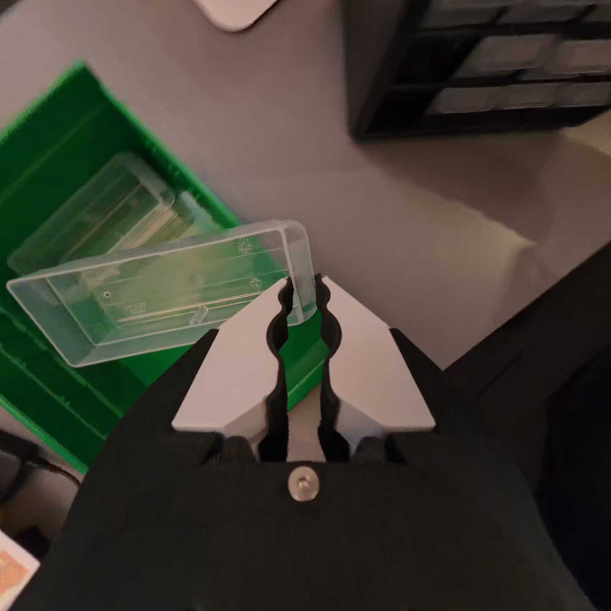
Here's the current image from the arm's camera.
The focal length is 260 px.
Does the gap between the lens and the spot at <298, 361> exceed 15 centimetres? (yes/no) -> yes
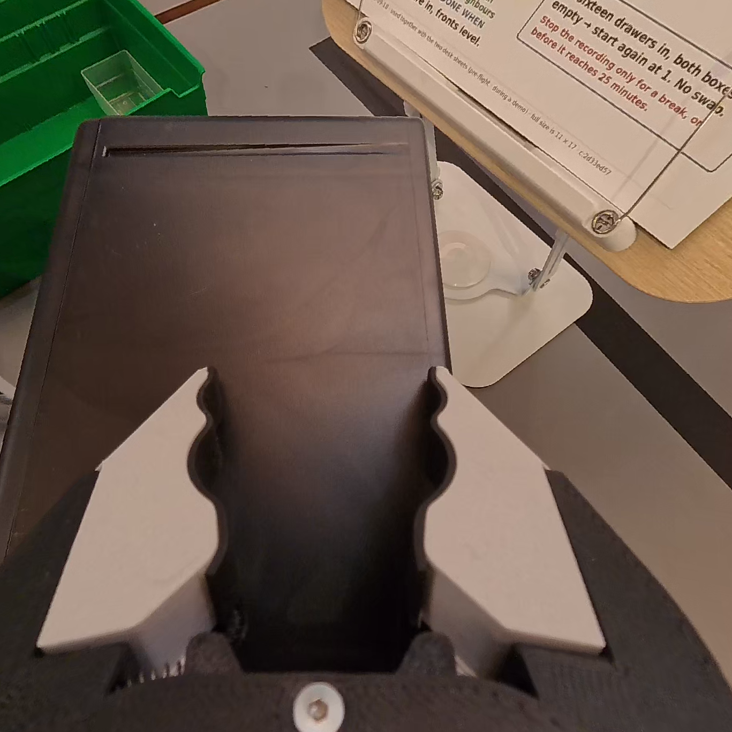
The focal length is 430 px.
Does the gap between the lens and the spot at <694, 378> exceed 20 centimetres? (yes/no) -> yes
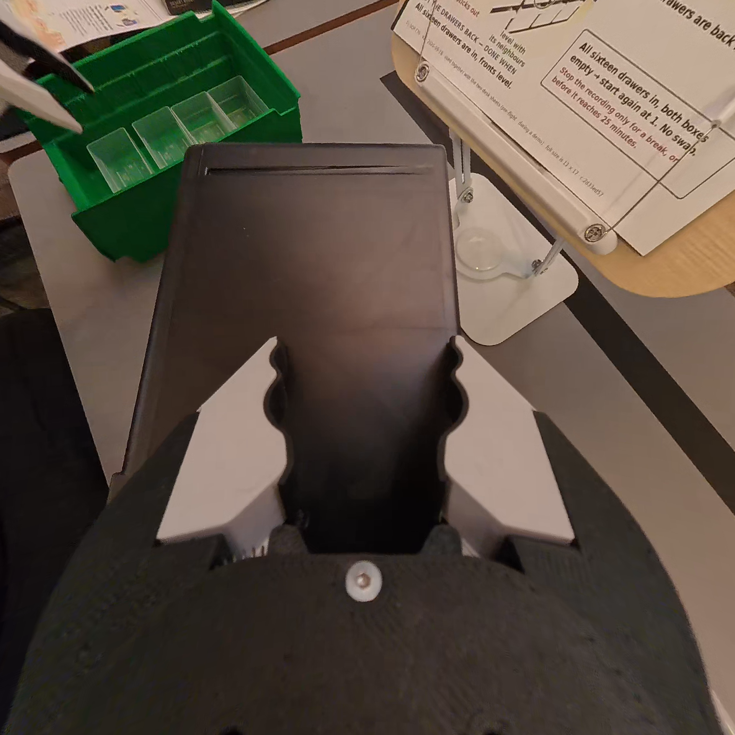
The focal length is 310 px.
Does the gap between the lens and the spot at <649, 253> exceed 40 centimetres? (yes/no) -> no
